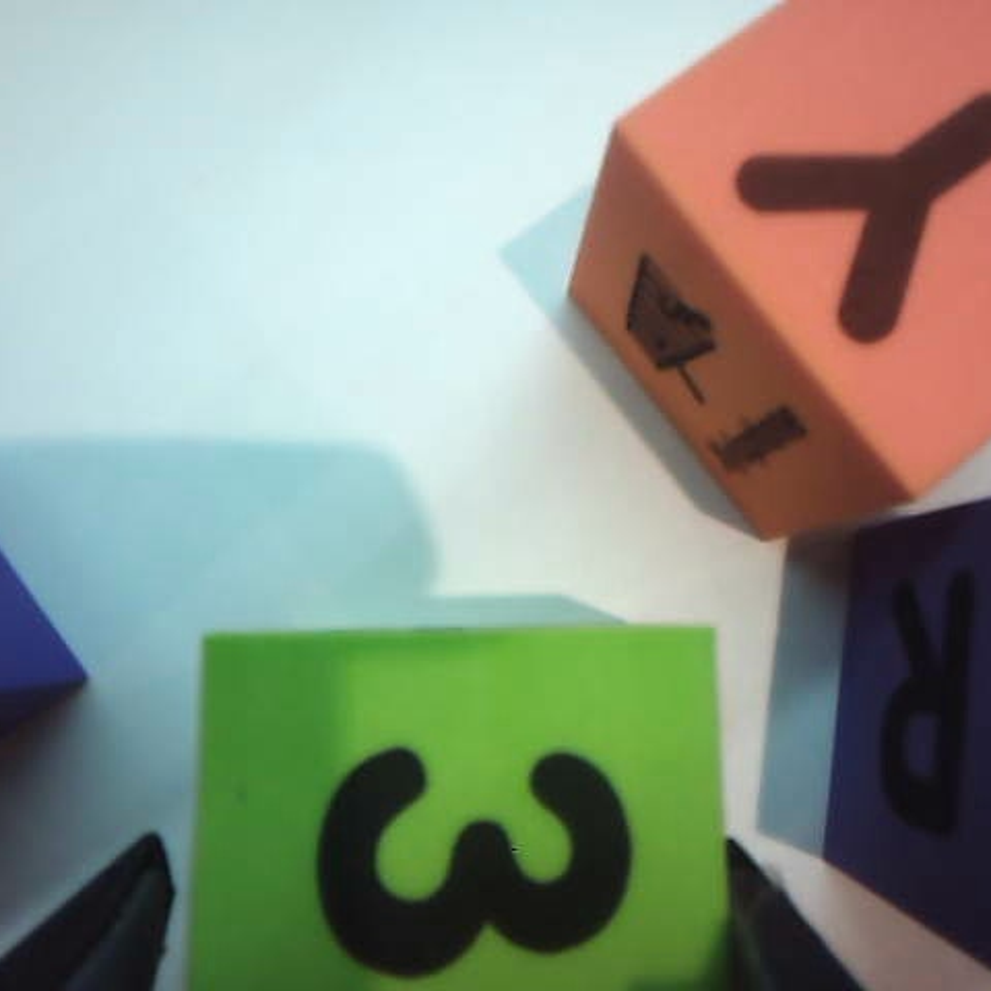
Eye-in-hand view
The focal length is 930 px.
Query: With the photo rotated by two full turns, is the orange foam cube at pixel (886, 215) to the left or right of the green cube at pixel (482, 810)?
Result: Right.
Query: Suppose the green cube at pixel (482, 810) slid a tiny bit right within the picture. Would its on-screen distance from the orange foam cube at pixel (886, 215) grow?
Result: No.
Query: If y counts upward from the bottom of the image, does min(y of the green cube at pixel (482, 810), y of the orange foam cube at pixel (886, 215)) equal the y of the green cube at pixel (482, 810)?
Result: Yes.
